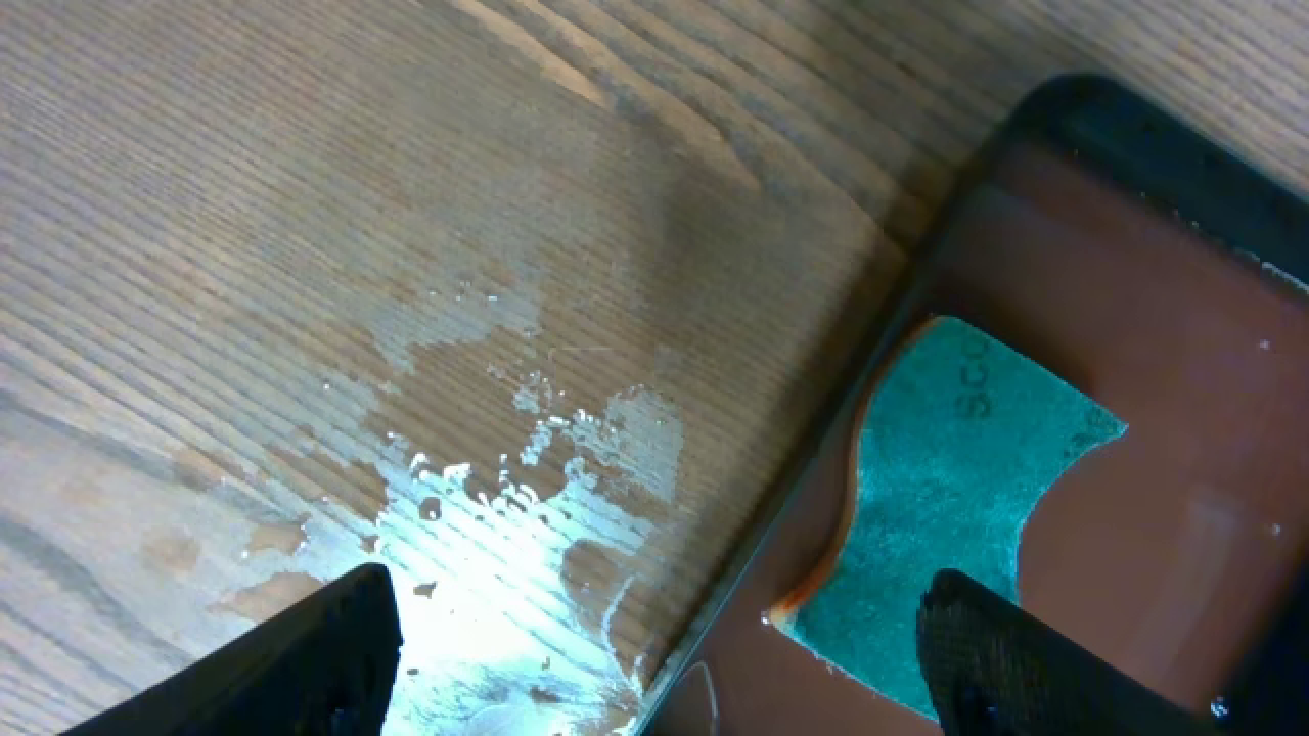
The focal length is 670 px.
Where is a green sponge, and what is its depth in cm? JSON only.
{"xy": [978, 428], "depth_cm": 20.6}
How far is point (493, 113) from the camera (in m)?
0.233
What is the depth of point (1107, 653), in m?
0.241
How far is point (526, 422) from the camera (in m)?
0.237
